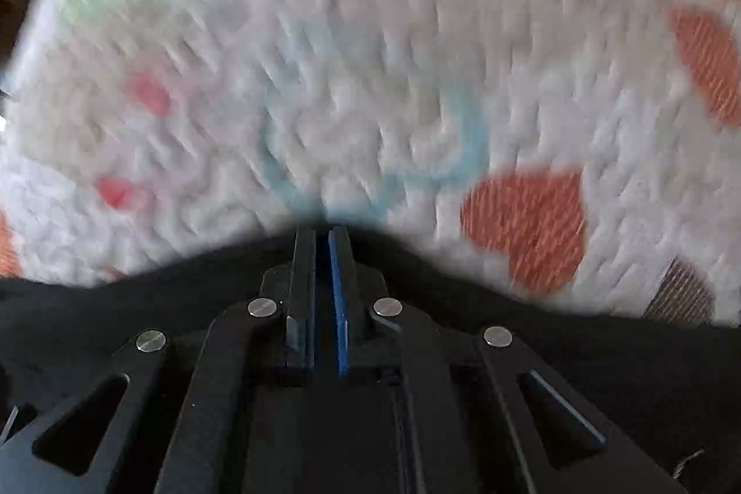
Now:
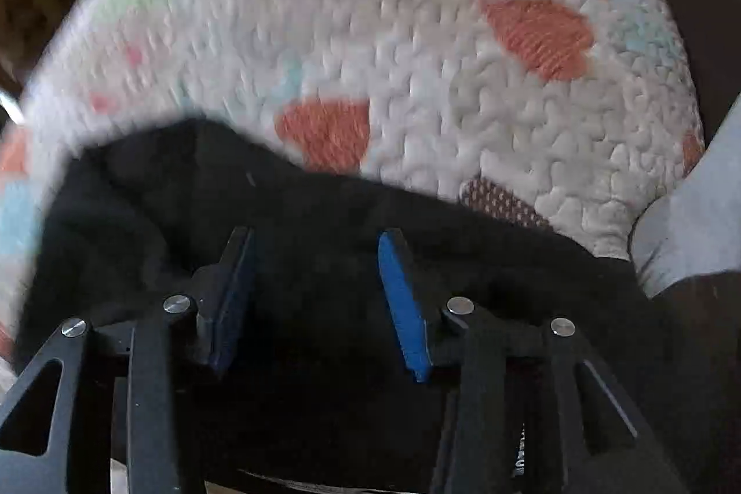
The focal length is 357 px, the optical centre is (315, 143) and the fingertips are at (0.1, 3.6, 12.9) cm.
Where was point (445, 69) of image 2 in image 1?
[646, 114]
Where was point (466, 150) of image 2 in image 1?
[670, 229]
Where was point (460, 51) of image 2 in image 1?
[656, 87]
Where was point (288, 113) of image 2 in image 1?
[480, 204]
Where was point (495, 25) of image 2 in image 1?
[683, 48]
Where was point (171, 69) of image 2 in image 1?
[235, 119]
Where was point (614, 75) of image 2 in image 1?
out of view
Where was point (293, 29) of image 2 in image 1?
[445, 36]
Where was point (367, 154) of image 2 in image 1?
[584, 258]
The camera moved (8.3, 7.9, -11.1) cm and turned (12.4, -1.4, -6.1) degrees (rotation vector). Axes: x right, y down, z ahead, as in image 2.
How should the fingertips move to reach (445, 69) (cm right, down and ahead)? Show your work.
Same point in image 1: (646, 114)
Lens distortion: too large to triangulate
Depth by eye ≈ 22.4 cm
Right of the camera ≈ 8.7 cm
Down from the camera ≈ -5.0 cm
From the fingertips = (right, down, depth) − fingertips = (8.7, -5.0, 22.4) − (0.1, 3.6, 12.9) = (8.6, -8.6, 9.5) cm
Between the fingers? no
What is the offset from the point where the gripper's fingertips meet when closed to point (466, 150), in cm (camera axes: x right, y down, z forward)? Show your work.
Same point in image 1: (670, 229)
Lens distortion: too large to triangulate
Depth by eye ≈ 19.9 cm
Right of the camera ≈ 9.0 cm
Down from the camera ≈ 0.4 cm
From the fingertips = (right, down, depth) − fingertips = (9.0, 0.4, 19.9) − (0.1, 3.6, 12.9) = (8.9, -3.2, 7.0) cm
Between the fingers? no
